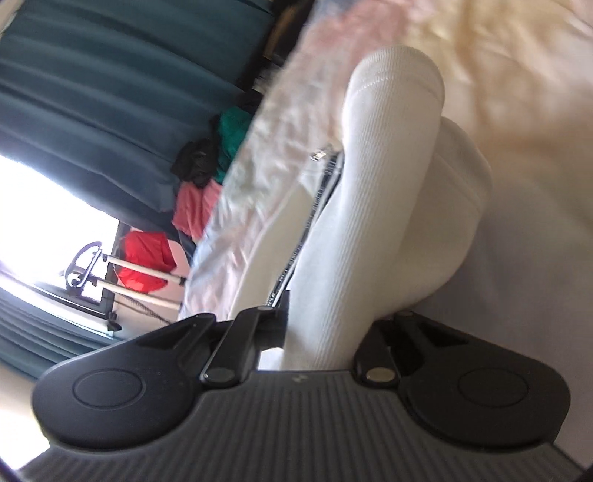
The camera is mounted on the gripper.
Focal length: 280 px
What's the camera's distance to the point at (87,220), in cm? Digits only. 130
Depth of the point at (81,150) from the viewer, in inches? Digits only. 43
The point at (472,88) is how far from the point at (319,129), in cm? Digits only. 21
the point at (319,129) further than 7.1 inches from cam yes
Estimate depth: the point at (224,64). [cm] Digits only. 133
